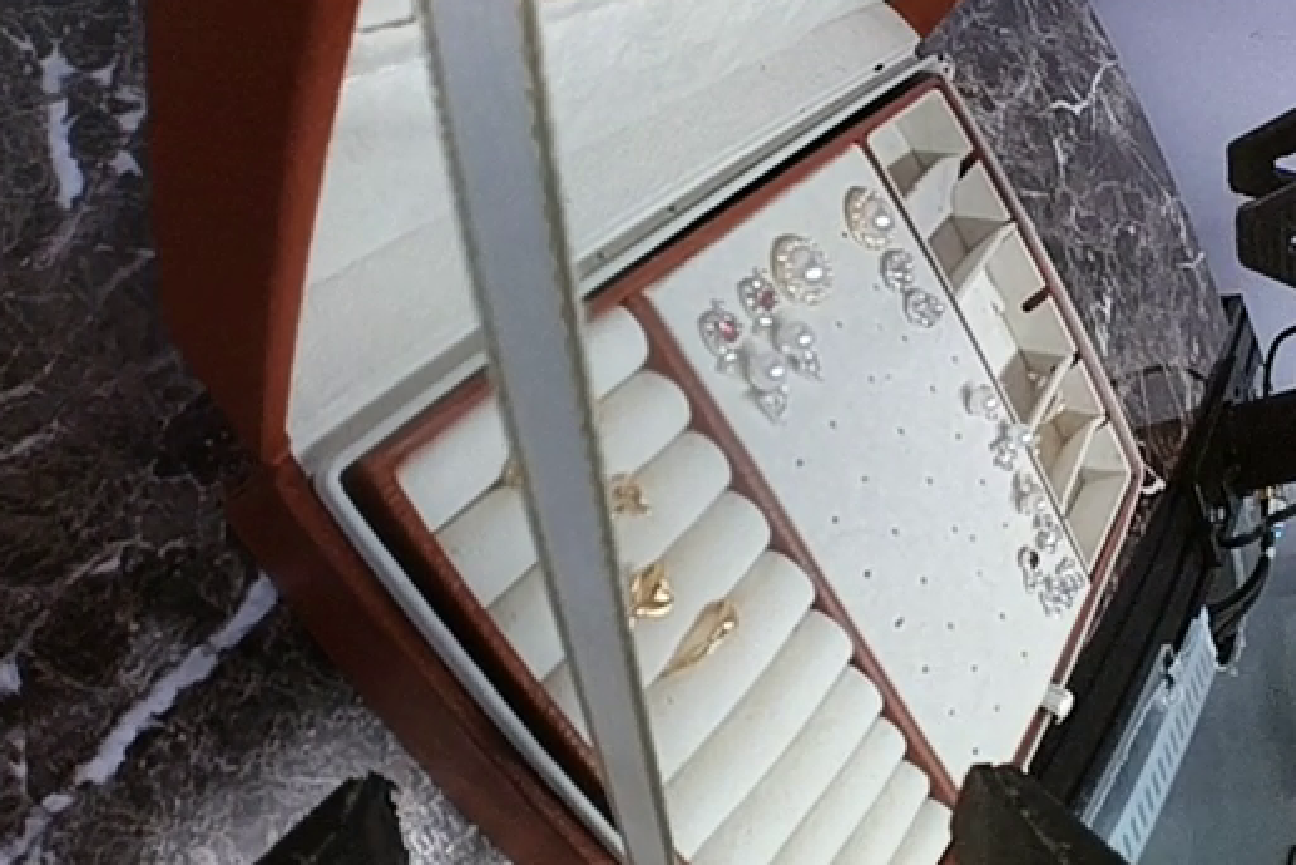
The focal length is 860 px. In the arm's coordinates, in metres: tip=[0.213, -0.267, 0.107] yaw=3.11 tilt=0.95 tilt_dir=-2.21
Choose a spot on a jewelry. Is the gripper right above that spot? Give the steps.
Jewelry: at (715, 625)
Spot straight below the gripper: (519, 779)
Offset right in the picture: about 0.034 m
Offset up in the picture: about 0.025 m
Picture right, in the arm's axes = (cos(yaw), sin(yaw)) = (cos(3.11), sin(3.11)) = (-1.000, 0.032)
Picture up, in the arm's axes = (-sin(yaw), cos(yaw)) = (-0.032, -1.000)
Move = offset right * picture right + offset up * picture up = 0.034 * (-1.000, 0.032) + 0.025 * (-0.032, -1.000) = (-0.035, -0.024) m
New position = tip + move = (0.213, -0.267) + (-0.035, -0.024) = (0.178, -0.291) m
Distance to move = sqrt((-0.035)^2 + (-0.024)^2) = 0.042 m
Lined up (within 0.02 m)? 0.042 >= 0.02, so no
